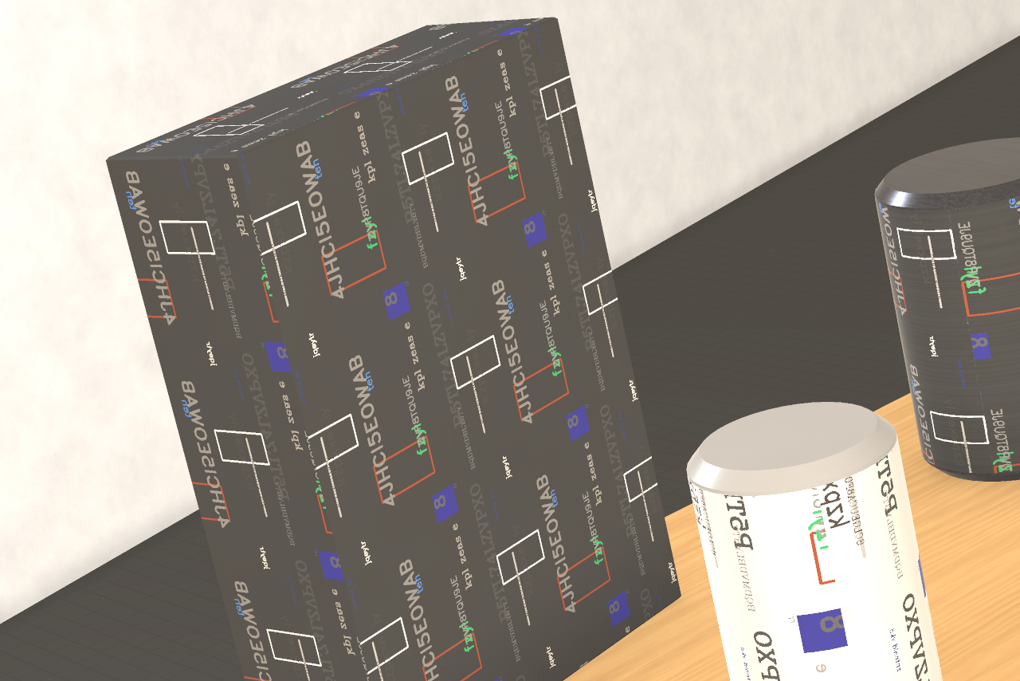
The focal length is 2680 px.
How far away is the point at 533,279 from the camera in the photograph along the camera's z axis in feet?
2.850

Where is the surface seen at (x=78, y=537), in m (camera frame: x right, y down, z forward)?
(-0.581, 0.265, 3.605)

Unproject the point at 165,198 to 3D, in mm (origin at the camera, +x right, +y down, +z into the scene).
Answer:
(-103, -42, 798)

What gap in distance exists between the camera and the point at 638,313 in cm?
421.6

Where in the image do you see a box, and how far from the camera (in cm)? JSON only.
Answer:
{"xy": [403, 365], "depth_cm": 82.5}

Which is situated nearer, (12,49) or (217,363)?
(217,363)

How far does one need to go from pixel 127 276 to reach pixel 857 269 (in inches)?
46.71

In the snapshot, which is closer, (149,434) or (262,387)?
(262,387)

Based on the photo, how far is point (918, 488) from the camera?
98.1cm

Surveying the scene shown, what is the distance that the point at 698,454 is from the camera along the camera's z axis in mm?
670

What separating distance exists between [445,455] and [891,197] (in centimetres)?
21.4

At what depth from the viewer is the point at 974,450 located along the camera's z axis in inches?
38.05

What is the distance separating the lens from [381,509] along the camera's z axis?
0.819m

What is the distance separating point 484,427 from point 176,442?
2.923 meters

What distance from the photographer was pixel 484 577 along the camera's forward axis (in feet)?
2.806

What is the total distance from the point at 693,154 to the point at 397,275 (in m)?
3.864

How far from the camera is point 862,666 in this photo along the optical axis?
25.92 inches
